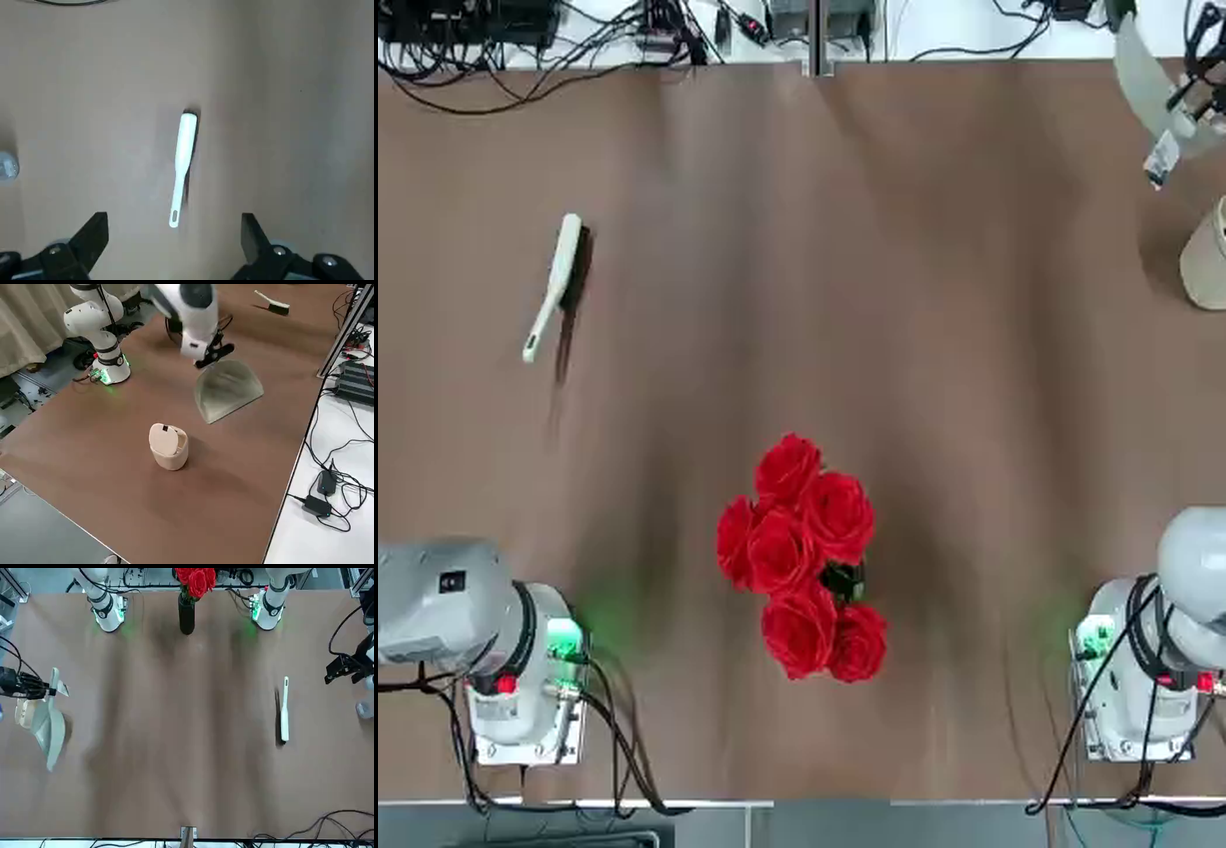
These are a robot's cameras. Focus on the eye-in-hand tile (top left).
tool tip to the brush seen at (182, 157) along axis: 400 mm
